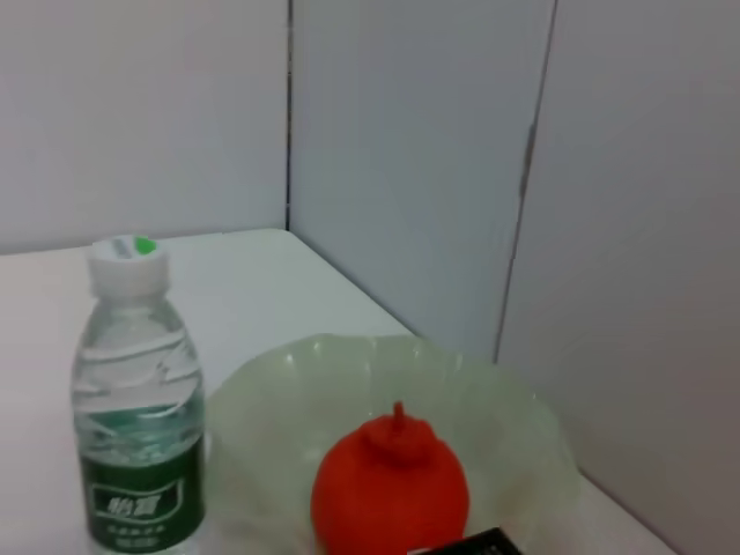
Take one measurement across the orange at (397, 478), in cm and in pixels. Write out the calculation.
Physical span ≈ 8.4 cm
Endpoints: (311, 499), (461, 464)
Span in the image = √((461 - 311)² + (499 - 464)²) = 154 px
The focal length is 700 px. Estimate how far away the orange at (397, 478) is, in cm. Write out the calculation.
Depth = focal length · physical span / span in the image = 700 · 8.4 / 154 = 38.2 cm
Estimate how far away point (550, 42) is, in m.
0.440
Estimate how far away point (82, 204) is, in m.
0.737
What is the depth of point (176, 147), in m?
0.757
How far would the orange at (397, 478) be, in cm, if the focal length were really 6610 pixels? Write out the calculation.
Depth = focal length · physical span / span in the image = 6610 · 8.4 / 154 = 360.5 cm
